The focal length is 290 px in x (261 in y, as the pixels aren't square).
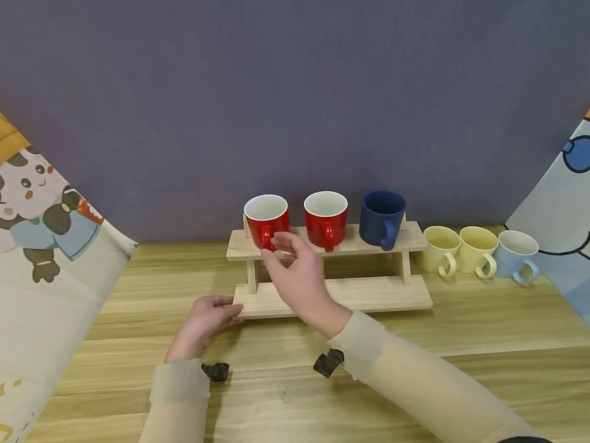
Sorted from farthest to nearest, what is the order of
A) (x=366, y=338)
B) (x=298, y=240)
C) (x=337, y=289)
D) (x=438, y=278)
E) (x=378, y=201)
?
(x=438, y=278) > (x=337, y=289) > (x=378, y=201) > (x=298, y=240) > (x=366, y=338)

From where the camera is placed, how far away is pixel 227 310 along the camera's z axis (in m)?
0.53

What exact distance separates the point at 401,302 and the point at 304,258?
26.2 cm

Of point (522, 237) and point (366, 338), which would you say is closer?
point (366, 338)

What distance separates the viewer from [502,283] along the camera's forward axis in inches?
24.33

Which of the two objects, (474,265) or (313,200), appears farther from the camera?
(474,265)

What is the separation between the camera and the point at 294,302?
1.279ft

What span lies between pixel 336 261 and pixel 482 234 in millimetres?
337

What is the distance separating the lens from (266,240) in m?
0.50

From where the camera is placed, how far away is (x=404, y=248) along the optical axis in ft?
1.81

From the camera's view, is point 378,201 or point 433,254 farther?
point 433,254

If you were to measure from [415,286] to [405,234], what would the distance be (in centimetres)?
12.1

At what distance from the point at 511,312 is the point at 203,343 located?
1.959ft

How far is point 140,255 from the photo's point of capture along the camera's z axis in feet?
2.51

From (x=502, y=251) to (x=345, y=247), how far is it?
35.6cm

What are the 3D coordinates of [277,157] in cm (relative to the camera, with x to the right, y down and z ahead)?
(-3.2, -13.1, 53.2)

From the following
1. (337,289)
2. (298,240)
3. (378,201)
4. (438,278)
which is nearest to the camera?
(298,240)

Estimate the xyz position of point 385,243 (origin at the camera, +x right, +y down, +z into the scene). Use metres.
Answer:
(0.161, 0.044, 0.501)

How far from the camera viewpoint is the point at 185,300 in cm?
66.3

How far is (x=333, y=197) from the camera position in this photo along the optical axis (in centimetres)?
52.3

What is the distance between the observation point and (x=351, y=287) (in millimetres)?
584

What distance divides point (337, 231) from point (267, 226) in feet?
0.45

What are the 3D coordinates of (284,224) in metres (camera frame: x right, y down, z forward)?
(-0.018, 0.007, 0.546)
